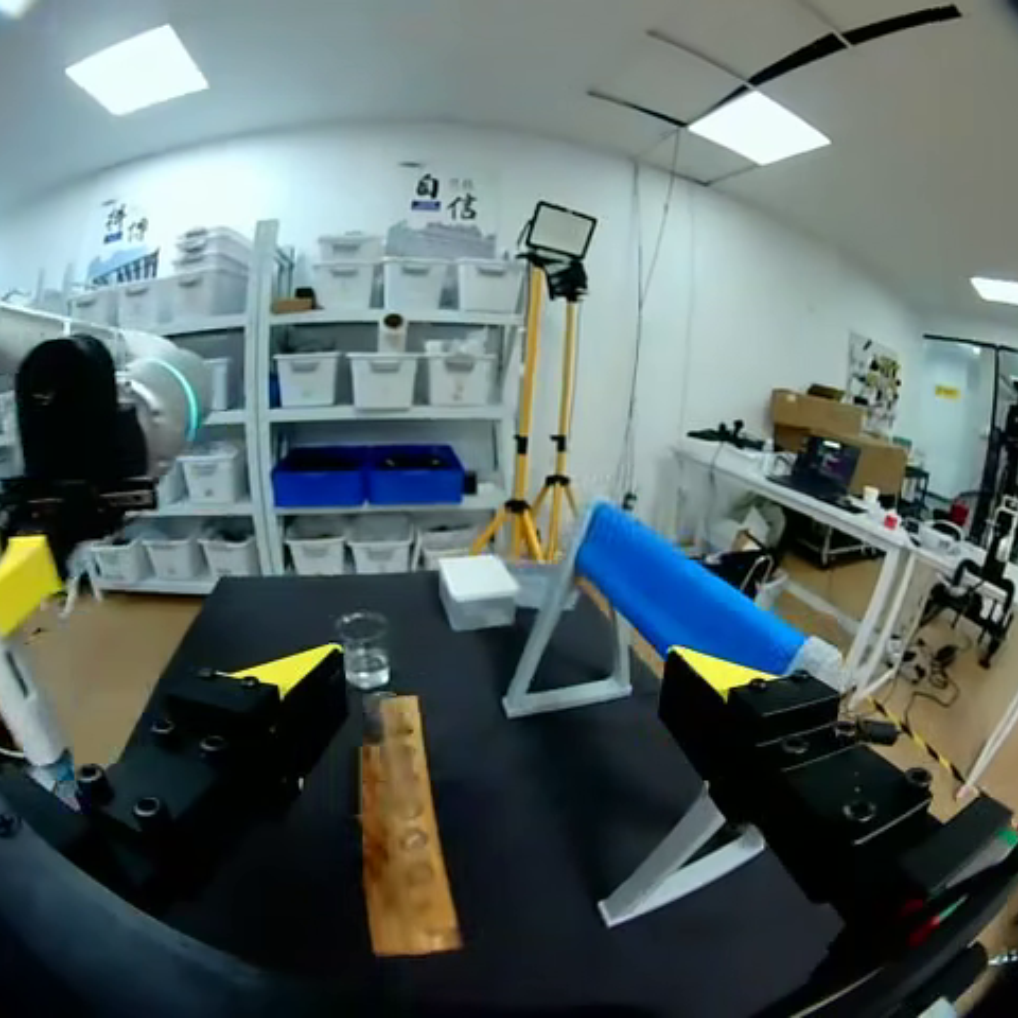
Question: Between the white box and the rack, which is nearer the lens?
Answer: Depth-wise, of the rack and the white box, the nearer is the rack.

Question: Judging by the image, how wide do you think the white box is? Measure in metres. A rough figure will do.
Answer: Edge to edge, the white box spans 0.12 meters.

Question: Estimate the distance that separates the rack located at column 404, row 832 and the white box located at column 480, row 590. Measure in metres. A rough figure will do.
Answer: The white box lies at a distance from the rack of about 0.43 meters.

